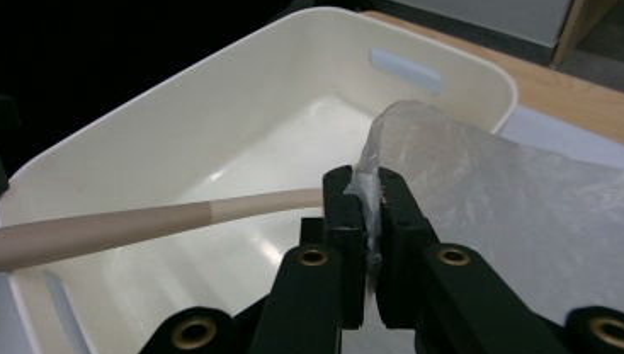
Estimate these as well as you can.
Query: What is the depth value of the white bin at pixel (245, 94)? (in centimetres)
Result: ~31.4 cm
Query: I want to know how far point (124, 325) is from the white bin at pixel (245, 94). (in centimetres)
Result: ~19.3 cm
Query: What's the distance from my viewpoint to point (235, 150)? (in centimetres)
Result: ~33.6 cm
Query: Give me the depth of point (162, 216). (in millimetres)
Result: ~201 mm
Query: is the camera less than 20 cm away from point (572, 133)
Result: Nope
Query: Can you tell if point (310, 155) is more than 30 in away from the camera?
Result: Nope
